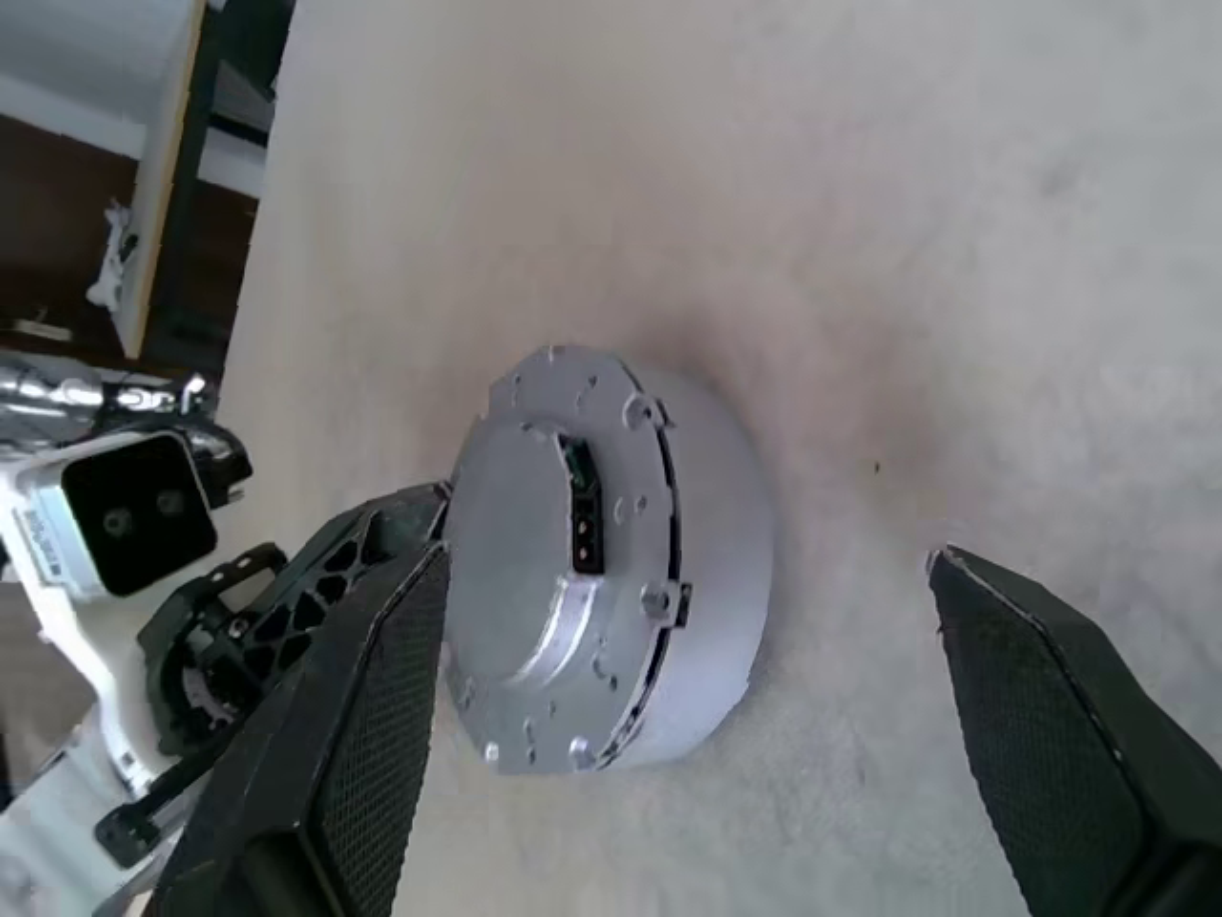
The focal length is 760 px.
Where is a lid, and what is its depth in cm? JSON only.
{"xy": [545, 572], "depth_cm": 15.7}
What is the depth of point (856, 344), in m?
0.151
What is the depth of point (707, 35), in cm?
21.0
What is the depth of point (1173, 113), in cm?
11.6
